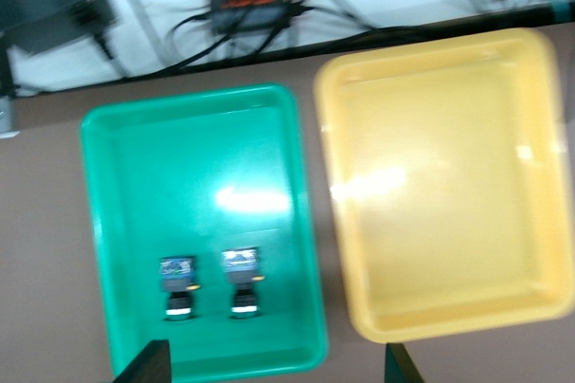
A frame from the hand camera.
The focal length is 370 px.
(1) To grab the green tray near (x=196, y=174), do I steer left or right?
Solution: For the green tray near (x=196, y=174), it's left.
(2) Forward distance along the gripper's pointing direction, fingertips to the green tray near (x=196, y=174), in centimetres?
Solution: 29.5 centimetres more.
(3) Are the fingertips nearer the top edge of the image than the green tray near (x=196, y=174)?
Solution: No.
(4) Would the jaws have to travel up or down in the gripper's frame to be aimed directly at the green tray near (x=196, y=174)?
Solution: The gripper should go up.
